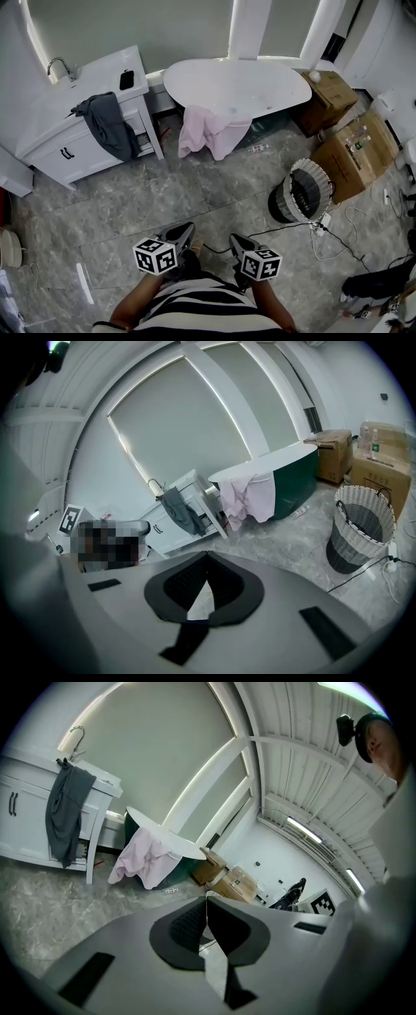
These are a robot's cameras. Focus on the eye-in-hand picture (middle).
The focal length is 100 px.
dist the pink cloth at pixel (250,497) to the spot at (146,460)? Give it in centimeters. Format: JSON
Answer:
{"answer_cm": 146.6}
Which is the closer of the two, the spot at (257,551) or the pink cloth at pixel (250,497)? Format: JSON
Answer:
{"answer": "pink cloth at pixel (250,497)"}
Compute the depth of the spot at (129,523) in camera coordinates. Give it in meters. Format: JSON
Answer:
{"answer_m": 0.142}
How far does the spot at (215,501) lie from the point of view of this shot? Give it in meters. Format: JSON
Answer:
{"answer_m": 1.381}
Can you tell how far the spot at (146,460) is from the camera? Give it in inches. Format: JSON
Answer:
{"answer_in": 48.7}
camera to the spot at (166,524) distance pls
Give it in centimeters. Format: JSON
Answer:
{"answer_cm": 97.9}
